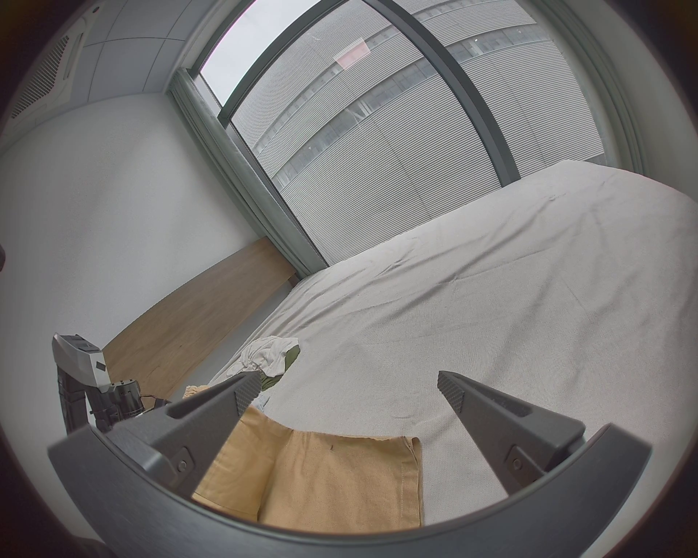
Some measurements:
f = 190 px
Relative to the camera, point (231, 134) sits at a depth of 44.0 in.
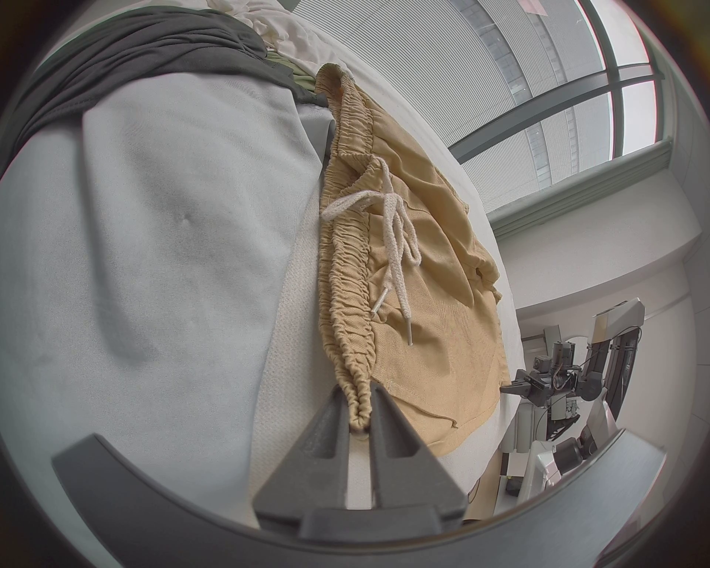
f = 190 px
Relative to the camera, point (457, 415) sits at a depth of 5.9 in.
